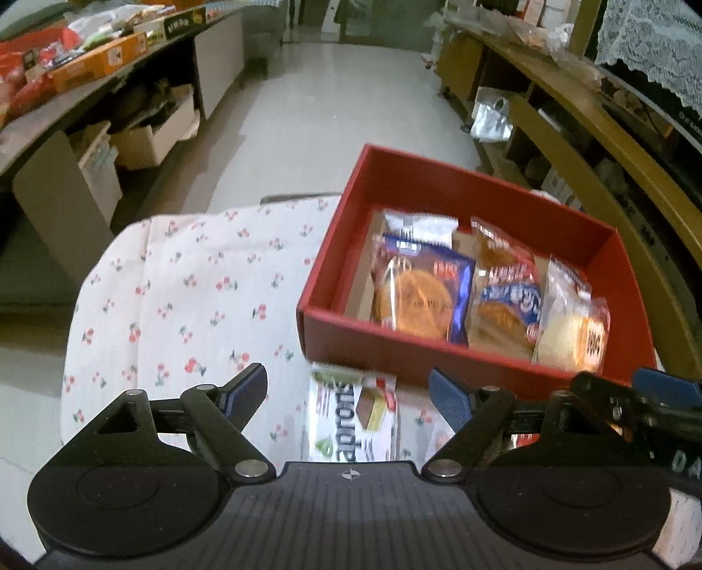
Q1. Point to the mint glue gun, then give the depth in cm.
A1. not visible

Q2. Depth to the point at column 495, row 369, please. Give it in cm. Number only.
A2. 17.7

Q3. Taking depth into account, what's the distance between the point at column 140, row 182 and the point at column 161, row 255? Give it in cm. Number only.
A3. 45.8

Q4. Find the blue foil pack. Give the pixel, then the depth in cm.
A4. column 413, row 303, 20.9 centimeters

